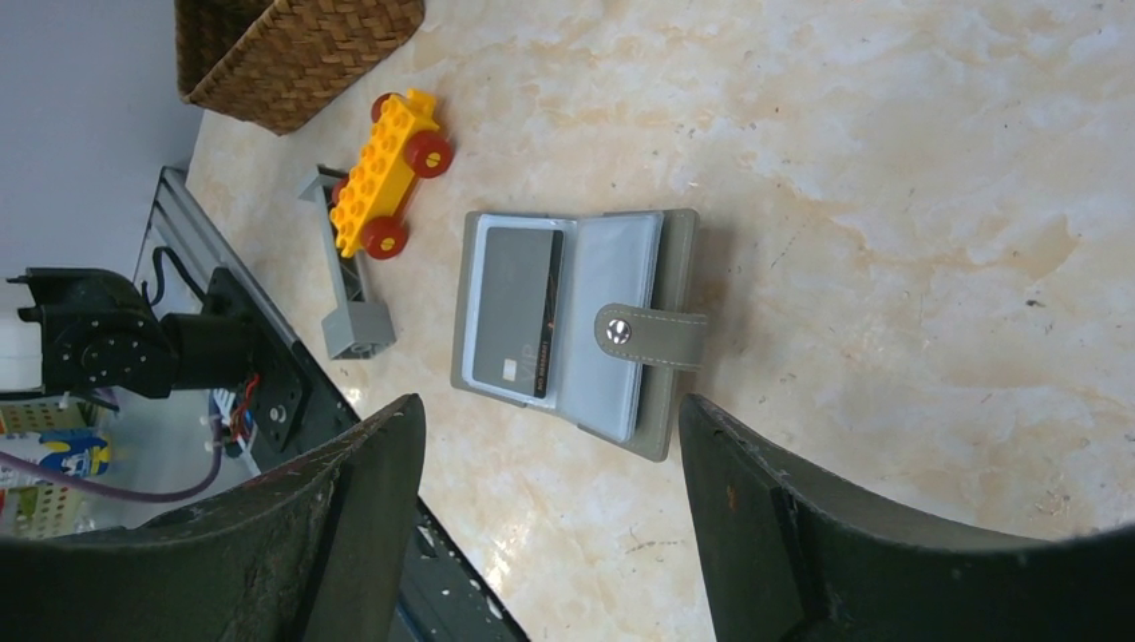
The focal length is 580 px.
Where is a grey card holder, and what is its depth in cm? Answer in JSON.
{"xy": [628, 340], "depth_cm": 22.3}
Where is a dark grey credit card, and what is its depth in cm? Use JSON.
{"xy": [522, 250], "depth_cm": 30.3}
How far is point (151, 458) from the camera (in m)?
0.637
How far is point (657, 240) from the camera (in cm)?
23.5
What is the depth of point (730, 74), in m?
0.251
